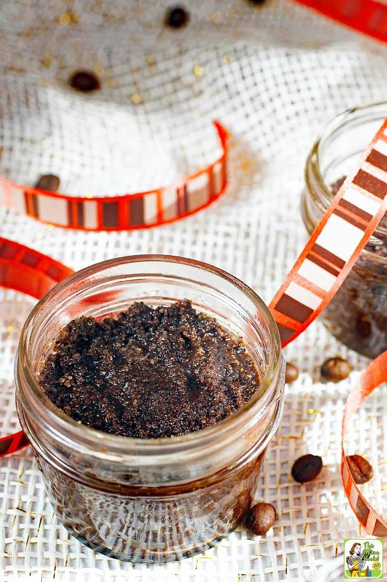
Measured end to end, the brown scrub mixture at (148, 372) is approximately 6 cm.
A gripper closing on the jar opening at (114, 297) needs an opening of about 7 cm.
For the glass jar at (160, 469), the width is 7 cm.
In reality, the jar rim at (153, 443) is 7 cm wide.
